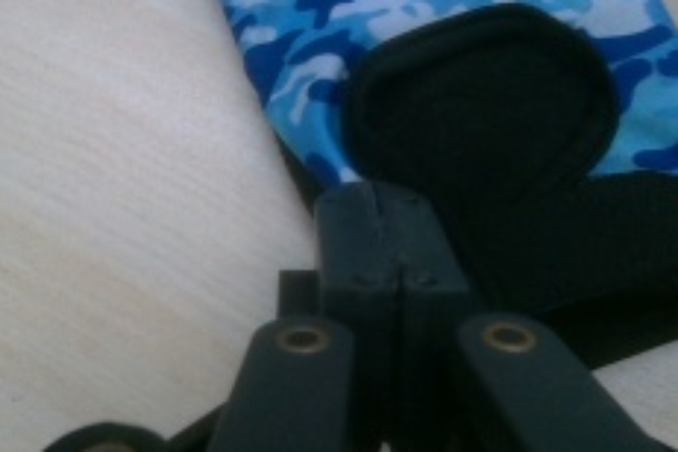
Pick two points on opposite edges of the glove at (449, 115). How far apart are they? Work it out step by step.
Real size ~ 8.4 cm
Endpoints: (316, 179), (666, 13)
Size in the image = sqrt((666 - 316)**2 + (179 - 13)**2) = 387 px
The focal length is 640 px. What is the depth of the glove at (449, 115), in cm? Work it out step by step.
Depth = focal length * real size / size in the image = 640 * 8.4 / 387 = 13.9 cm
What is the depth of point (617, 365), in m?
0.118
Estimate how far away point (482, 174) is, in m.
0.121
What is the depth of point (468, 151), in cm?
12.4
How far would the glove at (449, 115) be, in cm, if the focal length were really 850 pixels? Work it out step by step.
Depth = focal length * real size / size in the image = 850 * 8.4 / 387 = 18.4 cm
